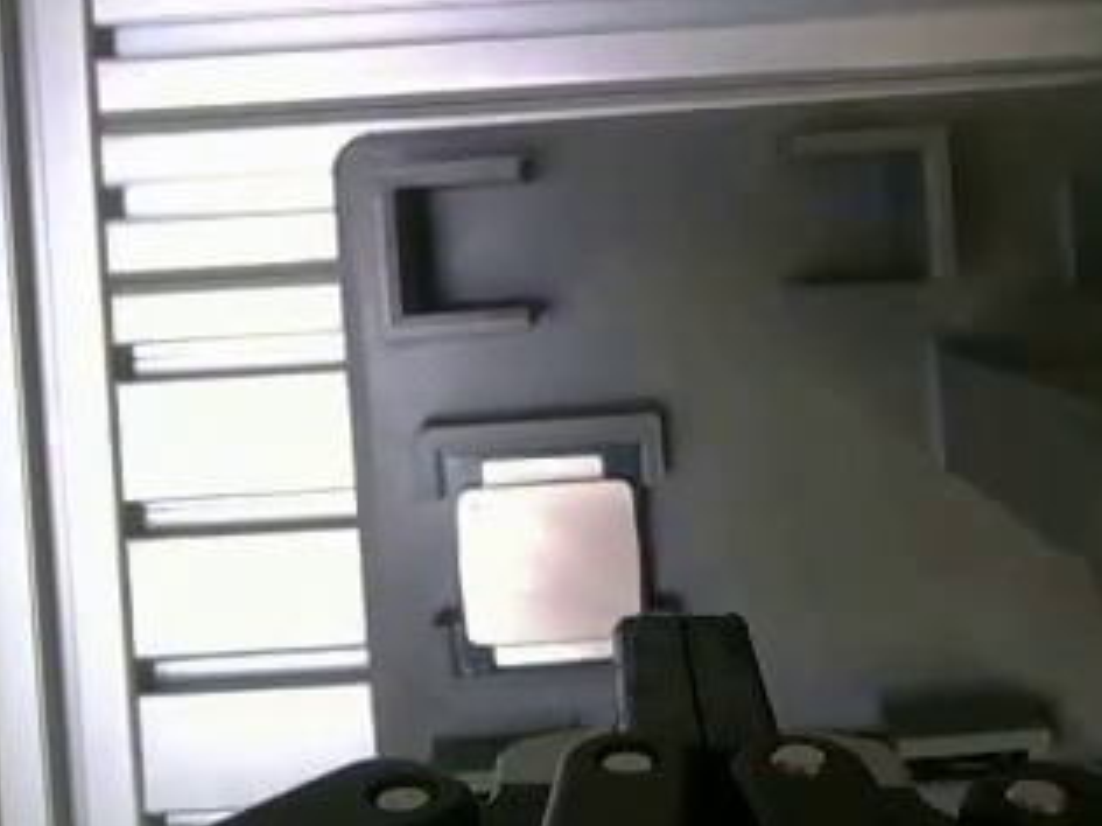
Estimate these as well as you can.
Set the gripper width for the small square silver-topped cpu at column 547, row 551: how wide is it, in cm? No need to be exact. 4
